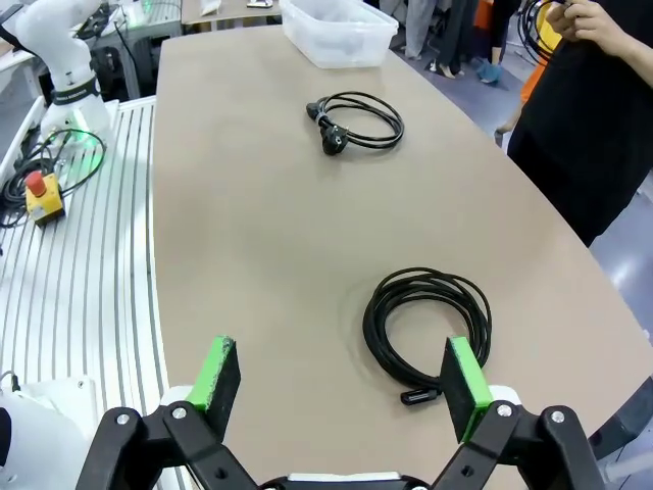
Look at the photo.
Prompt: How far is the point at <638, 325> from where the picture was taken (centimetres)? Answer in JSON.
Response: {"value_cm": 39.9}

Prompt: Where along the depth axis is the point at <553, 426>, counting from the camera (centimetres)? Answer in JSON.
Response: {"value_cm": 8.0}

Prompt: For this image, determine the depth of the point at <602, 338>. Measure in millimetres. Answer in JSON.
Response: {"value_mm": 383}

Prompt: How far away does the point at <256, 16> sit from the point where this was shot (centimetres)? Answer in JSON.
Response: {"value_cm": 165.7}

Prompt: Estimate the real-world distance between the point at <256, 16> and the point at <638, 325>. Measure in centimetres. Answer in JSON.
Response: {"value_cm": 204.3}

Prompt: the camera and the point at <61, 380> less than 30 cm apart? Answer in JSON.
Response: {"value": false}

